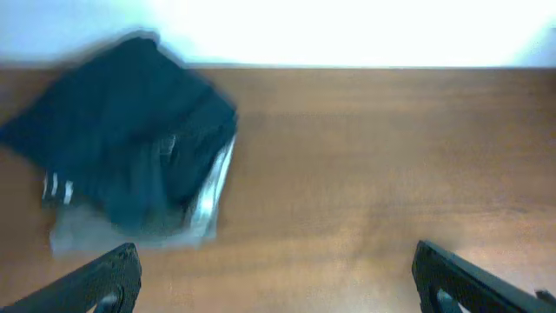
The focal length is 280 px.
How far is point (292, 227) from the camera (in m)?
0.521
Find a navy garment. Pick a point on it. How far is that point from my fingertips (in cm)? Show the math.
Where the fingertips would meet: at (276, 256), depth ≈ 9.5 cm
Navy garment: at (130, 122), depth ≈ 39.4 cm
Ahead = object depth - fingertip depth = 39.4 - 9.5 = 29.9 cm
Right of the fingertips ≈ -20.8 cm
Down from the fingertips ≈ -8.3 cm
Total distance = √(ahead² + right² + down²) = √(29.9² + (-20.8)² + (-8.3)²) = 37.4 cm
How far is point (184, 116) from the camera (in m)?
0.420
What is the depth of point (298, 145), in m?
0.602
